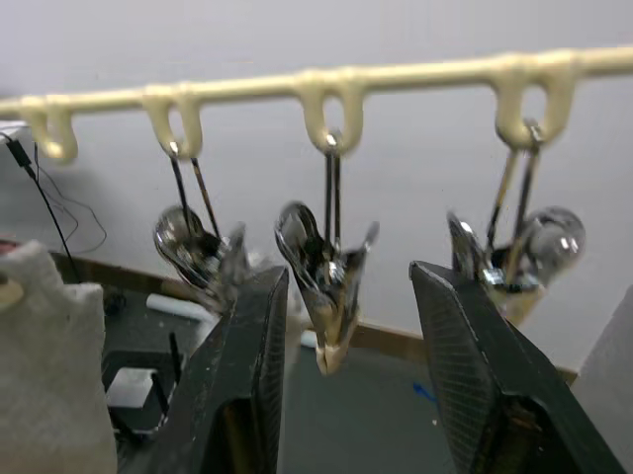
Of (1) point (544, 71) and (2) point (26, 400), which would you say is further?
(2) point (26, 400)

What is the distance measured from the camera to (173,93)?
114 millimetres

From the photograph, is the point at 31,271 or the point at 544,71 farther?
the point at 31,271

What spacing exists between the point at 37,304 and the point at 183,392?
0.435ft

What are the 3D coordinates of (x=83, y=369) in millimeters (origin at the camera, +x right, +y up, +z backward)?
(-115, -67, -188)

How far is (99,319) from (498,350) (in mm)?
178

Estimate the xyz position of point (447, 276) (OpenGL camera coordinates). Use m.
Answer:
(0.029, -0.010, -0.087)

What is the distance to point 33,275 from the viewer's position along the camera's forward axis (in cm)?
15.3

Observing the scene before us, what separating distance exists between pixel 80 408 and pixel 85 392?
0.011 meters

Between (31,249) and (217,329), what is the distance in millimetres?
125

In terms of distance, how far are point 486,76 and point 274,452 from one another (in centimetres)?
10.3

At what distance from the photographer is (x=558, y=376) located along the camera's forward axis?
63 mm

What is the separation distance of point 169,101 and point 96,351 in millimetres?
136

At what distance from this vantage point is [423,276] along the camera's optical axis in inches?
3.73

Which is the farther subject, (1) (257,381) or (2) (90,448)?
(2) (90,448)

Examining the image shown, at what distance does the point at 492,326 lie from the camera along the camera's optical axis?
0.232 feet

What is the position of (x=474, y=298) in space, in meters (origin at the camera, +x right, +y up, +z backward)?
(0.031, -0.013, -0.076)

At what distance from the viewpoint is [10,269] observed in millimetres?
156

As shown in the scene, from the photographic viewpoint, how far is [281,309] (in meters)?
0.083

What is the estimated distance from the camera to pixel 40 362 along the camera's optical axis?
176mm

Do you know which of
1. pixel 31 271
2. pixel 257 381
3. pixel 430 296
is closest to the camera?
pixel 257 381

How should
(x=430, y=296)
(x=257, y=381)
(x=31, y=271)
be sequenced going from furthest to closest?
(x=31, y=271), (x=430, y=296), (x=257, y=381)

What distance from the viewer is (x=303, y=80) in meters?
0.116
